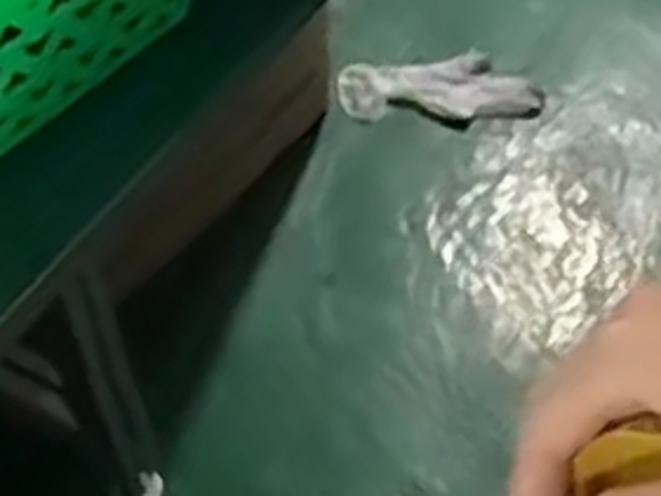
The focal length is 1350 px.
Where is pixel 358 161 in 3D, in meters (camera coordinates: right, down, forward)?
(0.030, -0.092, 1.422)

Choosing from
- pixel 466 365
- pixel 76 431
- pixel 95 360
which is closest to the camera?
pixel 95 360

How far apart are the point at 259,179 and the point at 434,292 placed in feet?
0.72

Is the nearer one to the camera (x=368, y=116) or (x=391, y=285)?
(x=391, y=285)

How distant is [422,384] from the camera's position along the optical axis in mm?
1241

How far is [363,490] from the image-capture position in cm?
115.6

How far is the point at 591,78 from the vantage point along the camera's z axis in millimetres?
1467

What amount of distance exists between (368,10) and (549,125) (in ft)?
1.13

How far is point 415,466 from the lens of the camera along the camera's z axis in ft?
3.83

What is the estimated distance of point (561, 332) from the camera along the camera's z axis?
1273mm

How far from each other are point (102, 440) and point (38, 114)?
71.5 cm

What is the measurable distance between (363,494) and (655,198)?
455 millimetres

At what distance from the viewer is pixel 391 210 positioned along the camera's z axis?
54.19 inches

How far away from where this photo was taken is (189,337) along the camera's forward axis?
1.32m

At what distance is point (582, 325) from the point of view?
4.209 ft

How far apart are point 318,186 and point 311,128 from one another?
62 mm

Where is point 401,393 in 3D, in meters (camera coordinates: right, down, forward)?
(0.065, 0.133, 1.234)

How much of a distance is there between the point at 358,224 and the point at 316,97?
0.451ft

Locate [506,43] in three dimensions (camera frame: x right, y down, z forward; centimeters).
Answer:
(21.0, -24.4, 159.8)

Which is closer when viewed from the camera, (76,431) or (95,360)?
(95,360)

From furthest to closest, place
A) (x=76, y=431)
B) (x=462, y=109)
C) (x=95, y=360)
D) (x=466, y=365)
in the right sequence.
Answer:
(x=462, y=109)
(x=466, y=365)
(x=76, y=431)
(x=95, y=360)

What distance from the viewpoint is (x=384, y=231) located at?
4.462 ft
